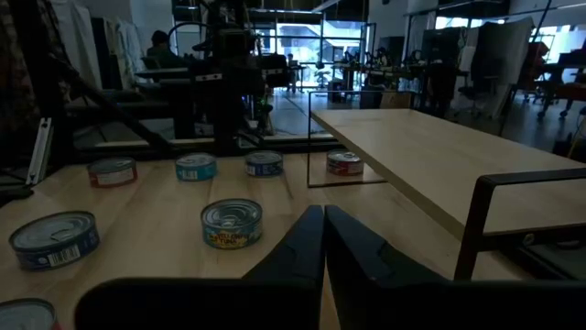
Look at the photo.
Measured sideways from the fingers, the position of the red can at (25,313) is 23.0 cm left.
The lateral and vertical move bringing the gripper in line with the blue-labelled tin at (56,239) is 29.5 cm left and 14.7 cm down.
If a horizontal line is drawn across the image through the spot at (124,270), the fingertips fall above it.
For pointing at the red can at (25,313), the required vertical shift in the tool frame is down.
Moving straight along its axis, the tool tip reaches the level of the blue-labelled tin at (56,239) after 19.9 cm.
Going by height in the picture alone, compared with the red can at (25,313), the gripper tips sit higher.
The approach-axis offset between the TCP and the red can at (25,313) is 8.6 cm.
